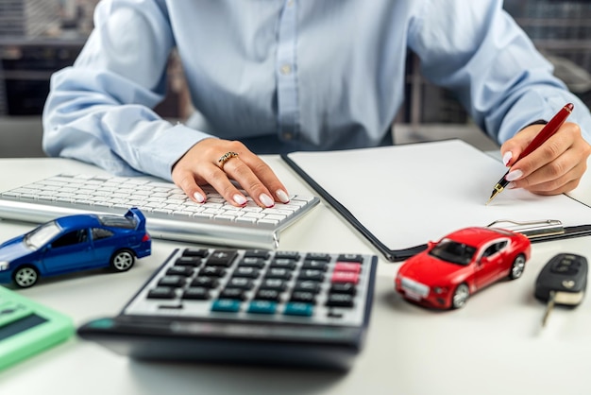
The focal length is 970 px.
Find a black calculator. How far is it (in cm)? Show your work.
Location: (247, 308)
Endpoints: (77, 331), (372, 300)
Apparent size = √((372 − 77)² + (331 − 300)²) = 297 px
Physical size ≈ 19.9 cm
Distance = focal length × physical size / apparent size = 970 × 19.9 / 297 = 65.0 cm
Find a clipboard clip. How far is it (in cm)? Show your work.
Location: (531, 227)
Endpoints: (487, 225), (565, 231)
Apparent size = √((565 − 487)² + (231 − 225)²) = 78 px
Physical size ≈ 6.7 cm
Distance = focal length × physical size / apparent size = 970 × 6.7 / 78 = 83.3 cm
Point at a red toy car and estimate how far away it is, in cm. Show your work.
Location: (462, 266)
Endpoints: (396, 289), (529, 242)
Apparent size = √((529 − 396)² + (289 − 242)²) = 141 px
Physical size ≈ 10.5 cm
Distance = focal length × physical size / apparent size = 970 × 10.5 / 141 = 72.2 cm
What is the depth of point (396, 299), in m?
0.727
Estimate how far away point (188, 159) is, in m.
0.974
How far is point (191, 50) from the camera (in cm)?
127.4
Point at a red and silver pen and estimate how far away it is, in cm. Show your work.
Location: (537, 143)
Endpoints: (486, 203), (571, 103)
Apparent size = √((571 − 486)² + (203 − 103)²) = 131 px
Physical size ≈ 12.8 cm
Distance = focal length × physical size / apparent size = 970 × 12.8 / 131 = 94.8 cm
